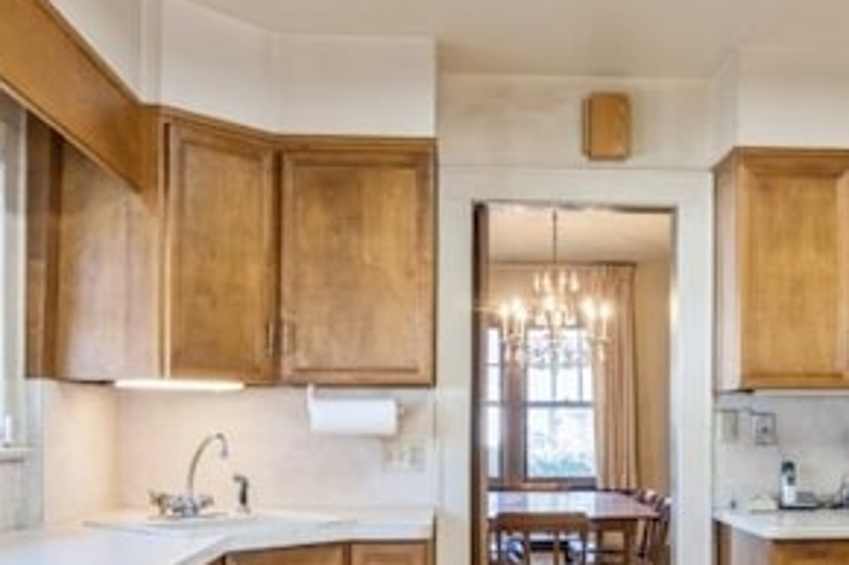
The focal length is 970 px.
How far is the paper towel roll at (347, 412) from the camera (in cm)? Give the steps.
Opposite edges: (306, 411), (399, 416)
Actual span ≈ 32.3 cm
Span in pixels = sqrt((399 - 306)^2 + (416 - 411)^2) = 93 px
Depth = focal length * actual span / span in pixels = 970 * 32.3 / 93 = 336.9 cm
